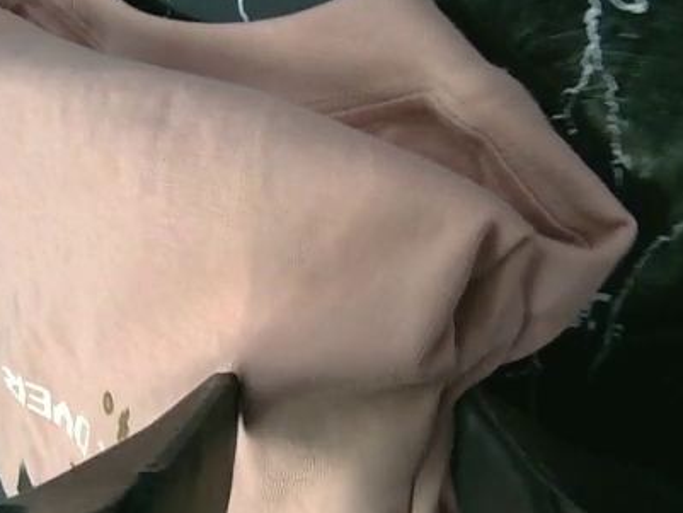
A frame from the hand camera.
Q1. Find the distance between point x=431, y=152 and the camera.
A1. 13.1 centimetres.

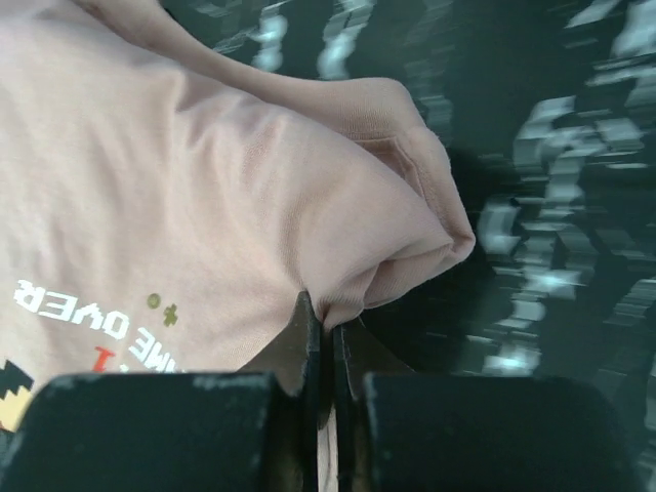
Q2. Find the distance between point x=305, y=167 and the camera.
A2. 13.6 centimetres.

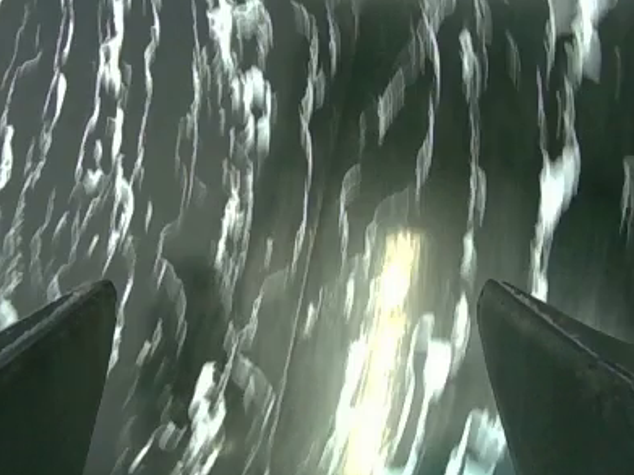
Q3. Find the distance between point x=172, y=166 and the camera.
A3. 42.8 centimetres.

